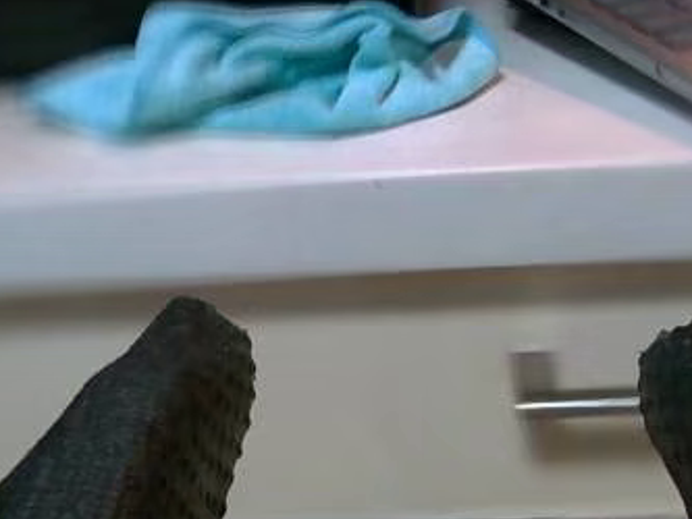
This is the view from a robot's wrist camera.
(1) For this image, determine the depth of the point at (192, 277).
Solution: 31 centimeters
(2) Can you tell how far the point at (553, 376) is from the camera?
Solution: 32 centimeters
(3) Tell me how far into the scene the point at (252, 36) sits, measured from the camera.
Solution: 33 centimeters
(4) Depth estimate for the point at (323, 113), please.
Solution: 31 centimeters
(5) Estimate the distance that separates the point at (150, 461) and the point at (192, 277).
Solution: 25 centimeters
